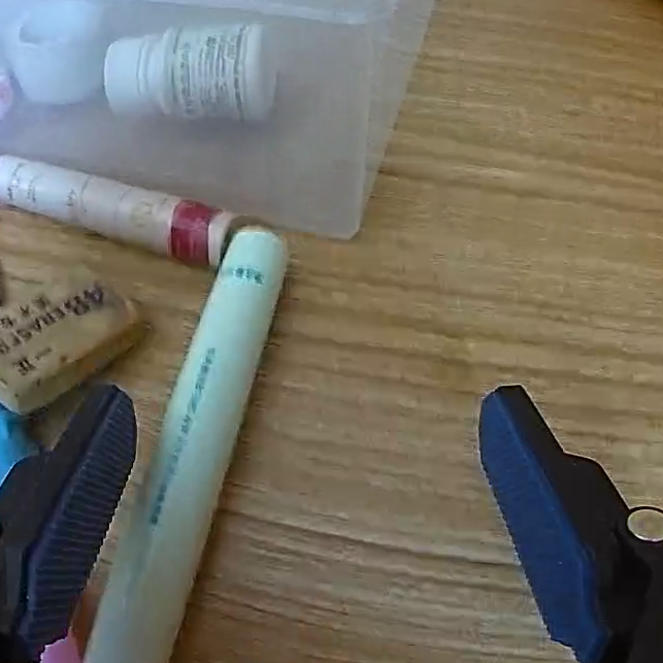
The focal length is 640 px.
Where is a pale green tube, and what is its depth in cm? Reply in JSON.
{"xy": [158, 558], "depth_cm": 10.7}
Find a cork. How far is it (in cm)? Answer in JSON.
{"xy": [43, 344], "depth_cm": 13.3}
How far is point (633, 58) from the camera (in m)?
0.223
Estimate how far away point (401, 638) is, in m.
0.105
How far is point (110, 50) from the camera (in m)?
0.140
